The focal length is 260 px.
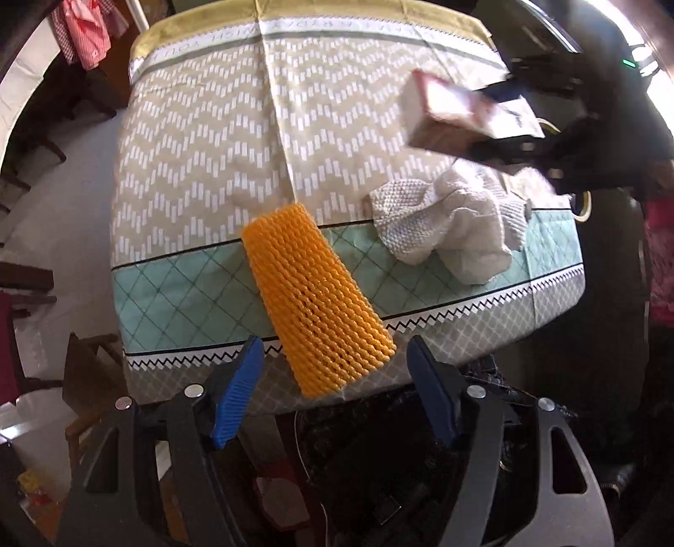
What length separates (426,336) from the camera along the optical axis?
0.215 m

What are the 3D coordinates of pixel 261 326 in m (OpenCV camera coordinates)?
(-0.058, 0.041, 0.199)

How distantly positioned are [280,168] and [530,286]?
292 mm

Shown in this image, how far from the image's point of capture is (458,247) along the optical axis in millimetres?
206

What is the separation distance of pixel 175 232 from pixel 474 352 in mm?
301

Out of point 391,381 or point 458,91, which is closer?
point 458,91

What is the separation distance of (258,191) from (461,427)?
0.701ft

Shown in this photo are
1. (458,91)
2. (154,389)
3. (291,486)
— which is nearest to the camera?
(458,91)

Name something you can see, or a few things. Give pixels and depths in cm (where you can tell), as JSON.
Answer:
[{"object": "orange foam net sleeve", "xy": [316, 303]}, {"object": "table", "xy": [202, 177], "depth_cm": 20.1}, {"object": "milk carton", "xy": [447, 114], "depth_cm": 12.9}, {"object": "crumpled white paper towel", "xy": [447, 223], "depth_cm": 19.6}]

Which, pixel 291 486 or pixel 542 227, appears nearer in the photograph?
pixel 542 227

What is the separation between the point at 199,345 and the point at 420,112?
238 mm

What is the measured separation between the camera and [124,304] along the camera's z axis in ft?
0.599

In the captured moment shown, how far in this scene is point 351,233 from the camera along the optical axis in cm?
21.3

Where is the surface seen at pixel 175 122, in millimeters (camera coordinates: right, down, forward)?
(-169, -163, 201)

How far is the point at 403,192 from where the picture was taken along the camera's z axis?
0.221m

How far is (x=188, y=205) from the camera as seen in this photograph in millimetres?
198

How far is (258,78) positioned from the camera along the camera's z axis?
0.215 m

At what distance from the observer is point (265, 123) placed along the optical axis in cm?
21.2
